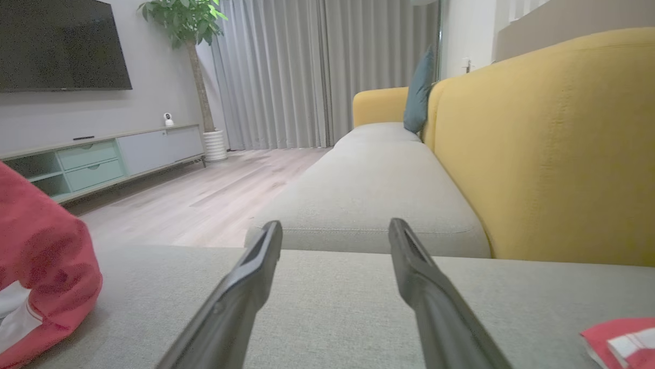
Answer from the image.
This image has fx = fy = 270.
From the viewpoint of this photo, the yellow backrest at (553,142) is 0.40 meters away.
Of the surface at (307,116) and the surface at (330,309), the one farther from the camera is the surface at (307,116).
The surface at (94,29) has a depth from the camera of 2.25 meters.
